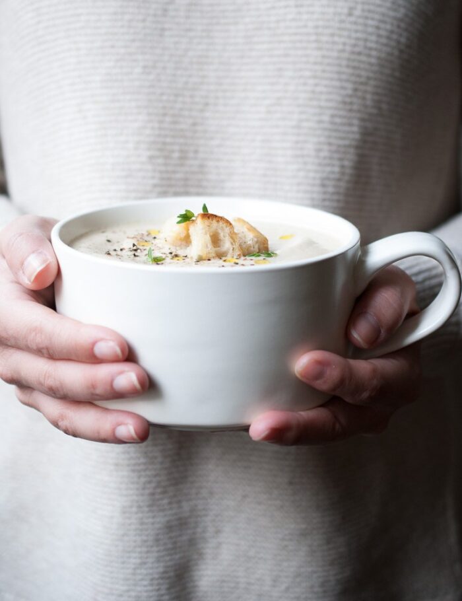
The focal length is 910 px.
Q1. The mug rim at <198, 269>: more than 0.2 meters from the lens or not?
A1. Yes

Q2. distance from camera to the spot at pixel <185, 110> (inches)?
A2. 19.8 inches

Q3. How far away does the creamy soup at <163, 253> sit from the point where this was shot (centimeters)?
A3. 38.1 centimeters

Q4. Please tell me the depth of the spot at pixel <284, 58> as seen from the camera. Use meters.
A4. 0.496 meters

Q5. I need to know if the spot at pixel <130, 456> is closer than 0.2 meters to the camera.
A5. No

